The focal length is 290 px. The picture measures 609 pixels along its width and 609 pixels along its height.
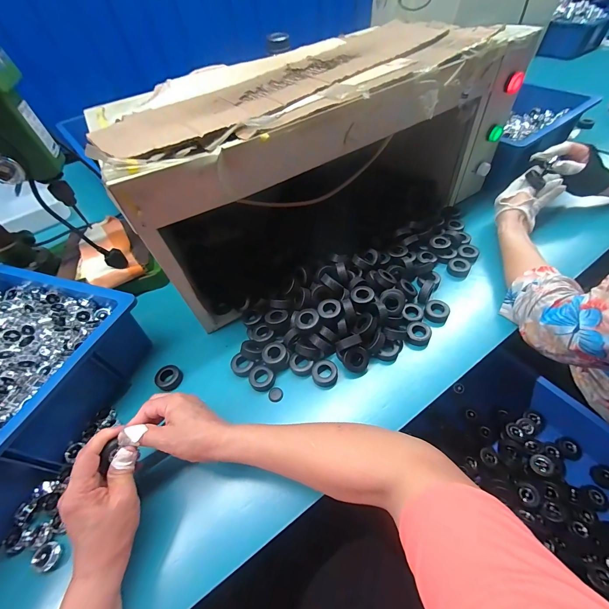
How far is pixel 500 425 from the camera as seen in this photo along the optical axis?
60.1 cm

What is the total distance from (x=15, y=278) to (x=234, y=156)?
51.6 cm

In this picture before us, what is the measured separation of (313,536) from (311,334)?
0.30m

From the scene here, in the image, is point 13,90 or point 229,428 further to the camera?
point 13,90

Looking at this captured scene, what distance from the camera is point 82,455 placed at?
1.014ft

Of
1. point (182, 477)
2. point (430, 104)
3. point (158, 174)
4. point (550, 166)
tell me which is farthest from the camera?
point (550, 166)

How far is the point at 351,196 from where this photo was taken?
59.3cm

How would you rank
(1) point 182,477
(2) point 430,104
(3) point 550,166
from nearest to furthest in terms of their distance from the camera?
(1) point 182,477, (2) point 430,104, (3) point 550,166

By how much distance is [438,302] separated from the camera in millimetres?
481

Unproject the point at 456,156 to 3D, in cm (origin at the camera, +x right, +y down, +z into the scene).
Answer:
(30.8, -29.9, 58.6)

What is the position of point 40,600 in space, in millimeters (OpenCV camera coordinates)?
(-338, 378, 371)

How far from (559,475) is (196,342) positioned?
2.341 ft

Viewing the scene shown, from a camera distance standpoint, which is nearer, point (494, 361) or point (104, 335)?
point (104, 335)

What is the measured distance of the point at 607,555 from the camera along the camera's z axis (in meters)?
0.47

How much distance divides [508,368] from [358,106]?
1.927 ft

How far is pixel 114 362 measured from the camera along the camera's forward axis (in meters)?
0.43

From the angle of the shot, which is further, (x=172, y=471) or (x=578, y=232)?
(x=578, y=232)

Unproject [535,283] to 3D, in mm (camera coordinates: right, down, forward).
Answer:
(342, -31, 428)

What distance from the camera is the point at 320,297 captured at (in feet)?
1.55

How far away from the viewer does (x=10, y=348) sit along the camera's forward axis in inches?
16.50

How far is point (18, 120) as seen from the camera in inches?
16.73

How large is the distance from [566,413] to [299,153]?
2.498 feet

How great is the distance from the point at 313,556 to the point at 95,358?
41.9cm
